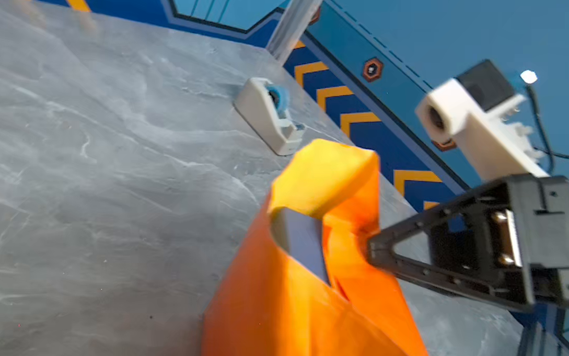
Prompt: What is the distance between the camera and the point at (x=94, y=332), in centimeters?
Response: 21.7

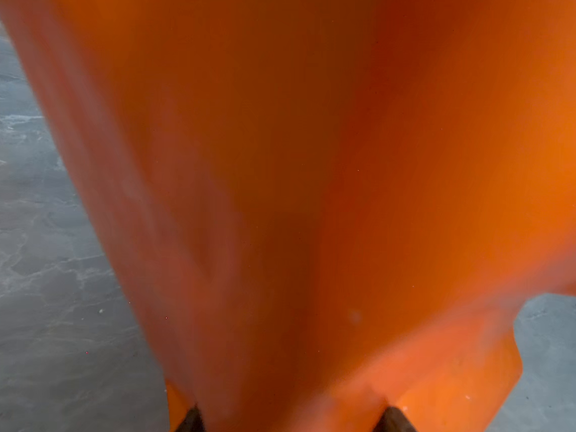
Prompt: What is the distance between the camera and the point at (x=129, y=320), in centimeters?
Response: 16.7

